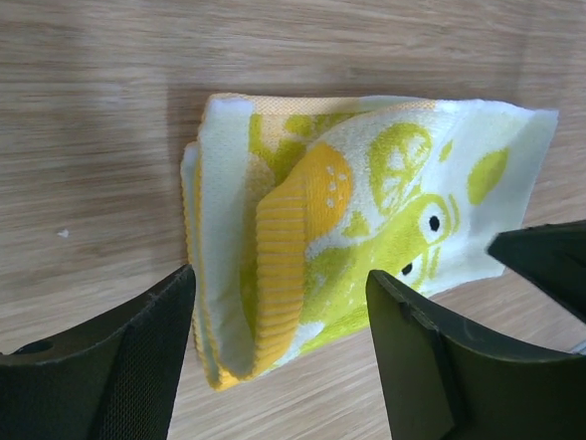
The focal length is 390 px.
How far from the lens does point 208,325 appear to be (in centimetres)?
17.1

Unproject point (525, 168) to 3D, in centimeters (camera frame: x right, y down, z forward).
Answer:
(15.8, -3.5, 26.4)

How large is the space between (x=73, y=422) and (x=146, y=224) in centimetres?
10.5

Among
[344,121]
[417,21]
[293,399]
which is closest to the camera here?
[344,121]

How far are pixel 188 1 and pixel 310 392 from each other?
224 millimetres

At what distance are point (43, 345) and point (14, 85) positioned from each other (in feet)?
0.30

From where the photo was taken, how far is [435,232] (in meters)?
0.23

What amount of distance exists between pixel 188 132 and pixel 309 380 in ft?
0.56

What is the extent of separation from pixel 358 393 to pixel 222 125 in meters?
0.22

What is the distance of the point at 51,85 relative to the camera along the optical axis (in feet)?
0.42

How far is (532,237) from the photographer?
0.23 metres

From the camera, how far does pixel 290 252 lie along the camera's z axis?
149 mm

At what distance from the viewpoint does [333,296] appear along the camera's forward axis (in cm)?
16.4

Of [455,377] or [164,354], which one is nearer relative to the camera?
[455,377]

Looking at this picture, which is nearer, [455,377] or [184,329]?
[455,377]

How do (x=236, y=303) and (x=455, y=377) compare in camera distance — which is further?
(x=236, y=303)

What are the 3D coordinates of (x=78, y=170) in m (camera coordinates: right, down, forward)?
(-0.077, -0.018, 0.140)

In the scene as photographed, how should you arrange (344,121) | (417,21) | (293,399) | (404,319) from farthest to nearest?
1. (293,399)
2. (417,21)
3. (344,121)
4. (404,319)

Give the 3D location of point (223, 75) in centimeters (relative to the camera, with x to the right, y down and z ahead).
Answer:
(-2.8, -5.8, 15.6)

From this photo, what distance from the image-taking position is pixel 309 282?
153 millimetres

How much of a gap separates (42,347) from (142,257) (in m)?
0.09

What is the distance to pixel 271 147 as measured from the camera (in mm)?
164

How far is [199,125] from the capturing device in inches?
6.02
